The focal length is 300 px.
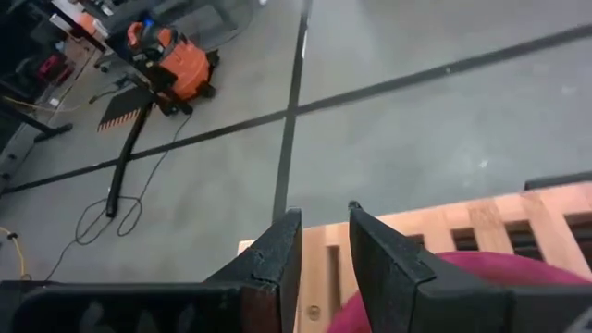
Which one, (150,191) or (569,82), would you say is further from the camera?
(150,191)

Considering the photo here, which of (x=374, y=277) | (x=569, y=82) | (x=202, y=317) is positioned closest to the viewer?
(x=202, y=317)

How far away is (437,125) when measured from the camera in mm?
1317

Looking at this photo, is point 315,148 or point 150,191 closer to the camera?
point 315,148

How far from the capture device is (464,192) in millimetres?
1128

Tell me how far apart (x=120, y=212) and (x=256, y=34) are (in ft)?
5.531

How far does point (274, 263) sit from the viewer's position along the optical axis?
0.066m

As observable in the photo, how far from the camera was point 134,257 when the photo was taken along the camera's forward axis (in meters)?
1.785

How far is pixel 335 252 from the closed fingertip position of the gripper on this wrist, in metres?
0.103

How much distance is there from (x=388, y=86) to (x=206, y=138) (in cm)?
122.1

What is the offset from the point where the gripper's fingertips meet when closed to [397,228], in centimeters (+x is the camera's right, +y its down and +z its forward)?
(5.2, 1.9, 8.0)

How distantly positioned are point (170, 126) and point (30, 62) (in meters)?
2.581

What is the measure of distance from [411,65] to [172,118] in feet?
5.875

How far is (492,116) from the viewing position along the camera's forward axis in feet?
4.015

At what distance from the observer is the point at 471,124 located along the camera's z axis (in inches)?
49.12

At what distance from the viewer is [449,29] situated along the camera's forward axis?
1.547 m

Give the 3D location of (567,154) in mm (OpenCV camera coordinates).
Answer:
(937, -51, 1033)

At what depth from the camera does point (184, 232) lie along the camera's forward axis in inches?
67.06

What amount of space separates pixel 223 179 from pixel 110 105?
1.951 meters

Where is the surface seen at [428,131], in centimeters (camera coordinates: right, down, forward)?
(57.5, -16.7, 132.1)

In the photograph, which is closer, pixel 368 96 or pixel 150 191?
pixel 368 96

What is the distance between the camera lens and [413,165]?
1277 mm

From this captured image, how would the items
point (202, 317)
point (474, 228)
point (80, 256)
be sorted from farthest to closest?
point (80, 256) → point (474, 228) → point (202, 317)

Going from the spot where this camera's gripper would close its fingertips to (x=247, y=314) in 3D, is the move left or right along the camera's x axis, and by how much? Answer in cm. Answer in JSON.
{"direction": "left", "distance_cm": 1.7}

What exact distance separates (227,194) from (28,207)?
2342 millimetres

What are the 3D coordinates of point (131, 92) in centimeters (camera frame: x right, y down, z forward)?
(-159.9, -74.3, 285.0)

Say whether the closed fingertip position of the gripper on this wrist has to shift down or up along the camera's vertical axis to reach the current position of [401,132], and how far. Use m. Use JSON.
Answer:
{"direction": "up", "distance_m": 0.189}
